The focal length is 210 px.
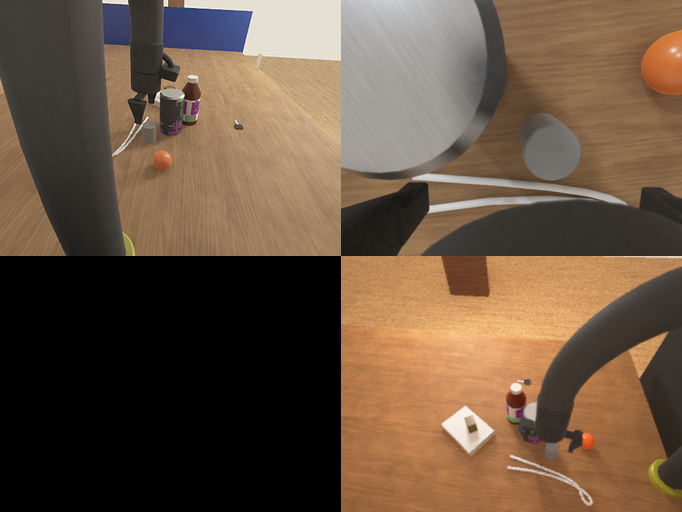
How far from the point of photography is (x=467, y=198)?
191 mm

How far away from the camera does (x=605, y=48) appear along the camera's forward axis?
166 millimetres

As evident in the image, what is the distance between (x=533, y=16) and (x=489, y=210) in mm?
167

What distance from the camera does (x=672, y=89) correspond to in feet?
0.464

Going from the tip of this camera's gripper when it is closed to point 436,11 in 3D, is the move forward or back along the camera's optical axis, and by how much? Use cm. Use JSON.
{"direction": "back", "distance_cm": 5.6}

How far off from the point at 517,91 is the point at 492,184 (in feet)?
0.266

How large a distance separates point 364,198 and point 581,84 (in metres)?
0.213

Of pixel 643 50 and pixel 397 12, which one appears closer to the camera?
pixel 397 12

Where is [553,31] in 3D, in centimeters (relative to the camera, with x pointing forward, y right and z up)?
(16.3, 3.2, 7.4)

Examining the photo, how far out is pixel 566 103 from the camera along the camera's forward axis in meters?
0.174

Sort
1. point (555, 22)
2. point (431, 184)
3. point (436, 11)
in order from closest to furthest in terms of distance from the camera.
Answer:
point (436, 11), point (555, 22), point (431, 184)

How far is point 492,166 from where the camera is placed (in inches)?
7.29

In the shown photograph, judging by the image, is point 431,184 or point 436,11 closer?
point 436,11

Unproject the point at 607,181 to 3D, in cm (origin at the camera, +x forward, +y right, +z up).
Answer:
(18.9, 8.5, -4.8)

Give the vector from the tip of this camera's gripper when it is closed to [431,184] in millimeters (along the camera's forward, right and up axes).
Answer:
(85, -81, -15)

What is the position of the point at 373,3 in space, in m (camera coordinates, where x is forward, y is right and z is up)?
(0.047, -0.031, 0.028)

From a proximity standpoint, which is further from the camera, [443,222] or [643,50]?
[443,222]

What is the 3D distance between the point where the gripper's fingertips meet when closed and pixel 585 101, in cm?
10.3

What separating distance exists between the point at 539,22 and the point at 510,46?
1.12 inches

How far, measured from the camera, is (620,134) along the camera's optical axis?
180mm

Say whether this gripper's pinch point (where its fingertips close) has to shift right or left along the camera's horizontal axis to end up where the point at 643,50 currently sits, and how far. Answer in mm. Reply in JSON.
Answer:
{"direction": "right", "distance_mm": 92}

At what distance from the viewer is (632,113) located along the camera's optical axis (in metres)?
0.177

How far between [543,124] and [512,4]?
0.096 metres

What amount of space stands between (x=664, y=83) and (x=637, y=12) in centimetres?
6.1

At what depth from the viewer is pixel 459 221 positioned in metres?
0.196

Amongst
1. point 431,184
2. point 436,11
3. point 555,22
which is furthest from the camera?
point 431,184

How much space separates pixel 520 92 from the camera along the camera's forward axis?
0.565ft
